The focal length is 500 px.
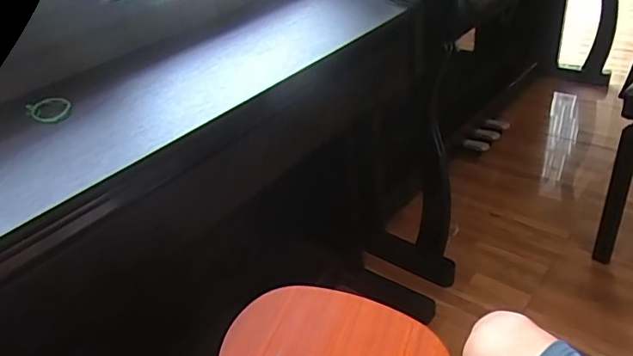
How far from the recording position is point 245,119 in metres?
1.08

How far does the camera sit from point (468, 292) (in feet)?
4.43

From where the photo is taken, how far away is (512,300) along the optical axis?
52.67 inches

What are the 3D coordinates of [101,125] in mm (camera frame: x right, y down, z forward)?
(-239, -58, 561)

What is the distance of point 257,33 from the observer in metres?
0.77

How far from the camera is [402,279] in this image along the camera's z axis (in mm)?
1460

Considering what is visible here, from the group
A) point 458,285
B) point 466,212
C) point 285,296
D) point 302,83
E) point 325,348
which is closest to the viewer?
point 325,348

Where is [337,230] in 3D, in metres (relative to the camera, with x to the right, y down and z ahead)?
(0.058, 0.145, 1.387)

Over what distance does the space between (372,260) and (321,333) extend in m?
1.02

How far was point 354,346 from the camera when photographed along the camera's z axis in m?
0.45

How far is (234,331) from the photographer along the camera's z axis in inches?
18.79

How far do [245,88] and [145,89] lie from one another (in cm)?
12.3

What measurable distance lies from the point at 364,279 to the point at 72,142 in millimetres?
969

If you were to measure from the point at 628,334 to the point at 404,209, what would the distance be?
1.982 ft

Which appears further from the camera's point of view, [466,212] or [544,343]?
[466,212]

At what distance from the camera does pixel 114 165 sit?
1.660 ft

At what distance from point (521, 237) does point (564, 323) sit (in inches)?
13.15

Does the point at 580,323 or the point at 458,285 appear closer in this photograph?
the point at 580,323

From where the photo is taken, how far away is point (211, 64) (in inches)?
26.80

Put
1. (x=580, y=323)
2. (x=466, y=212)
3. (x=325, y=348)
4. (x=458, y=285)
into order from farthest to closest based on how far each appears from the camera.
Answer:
(x=466, y=212)
(x=458, y=285)
(x=580, y=323)
(x=325, y=348)

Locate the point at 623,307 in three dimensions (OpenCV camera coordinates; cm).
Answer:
(78.0, 32.8, 128.1)

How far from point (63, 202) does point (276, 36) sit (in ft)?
1.36
